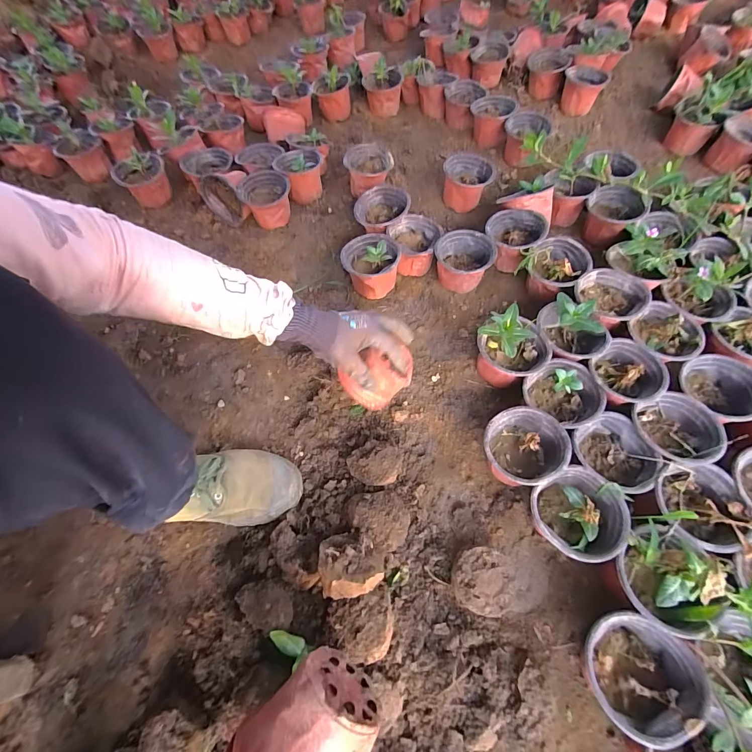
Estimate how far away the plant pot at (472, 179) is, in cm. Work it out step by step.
Endpoints: (467, 152), (467, 213)
Real size ≈ 12.3 cm
Size in pixels = 213 - 152 = 61 px
Focal length ≈ 360 px
Depth = focal length * real size / size in pixels = 360 * 12.3 / 61 = 72.6 cm
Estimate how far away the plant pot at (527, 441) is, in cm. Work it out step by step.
Endpoints: (483, 446), (571, 446)
Real size ≈ 11.6 cm
Size in pixels = 571 - 483 = 88 px
Depth = focal length * real size / size in pixels = 360 * 11.6 / 88 = 47.5 cm
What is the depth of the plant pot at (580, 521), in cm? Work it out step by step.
Endpoints: (531, 513), (630, 513)
Real size ≈ 11.9 cm
Size in pixels = 630 - 531 = 99 px
Depth = focal length * real size / size in pixels = 360 * 11.9 / 99 = 43.3 cm
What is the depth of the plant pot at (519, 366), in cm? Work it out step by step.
Endpoints: (476, 368), (548, 341)
Real size ≈ 11.4 cm
Size in pixels = sqrt((548 - 476)^2 + (368 - 341)^2) = 77 px
Depth = focal length * real size / size in pixels = 360 * 11.4 / 77 = 53.3 cm
